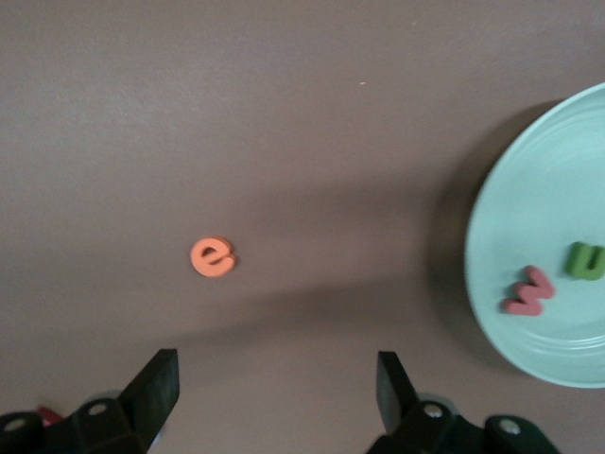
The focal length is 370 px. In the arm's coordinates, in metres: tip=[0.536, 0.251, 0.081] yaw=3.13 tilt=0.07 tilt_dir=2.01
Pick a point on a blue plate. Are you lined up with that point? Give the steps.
Blue plate: at (541, 200)
Spot straight below the gripper: (283, 293)
Error right in the picture ≈ 0.169 m
Error up in the picture ≈ 0.061 m
Picture right, in the arm's axes = (cos(yaw), sin(yaw)) = (cos(3.13), sin(3.13)) = (-1.000, 0.012)
Picture up, in the arm's axes = (-sin(yaw), cos(yaw)) = (-0.012, -1.000)
Move = error right × picture right + error up × picture up = 0.169 × (-1.000, 0.012) + 0.061 × (-0.012, -1.000) = (-0.170, -0.059) m
New position = tip + move = (0.536, 0.251) + (-0.170, -0.059) = (0.366, 0.192) m
Length of the move = √((-0.170)² + (-0.059)²) = 0.180 m
Lined up (within 0.02 m)? 0.180 ≥ 0.02, so no
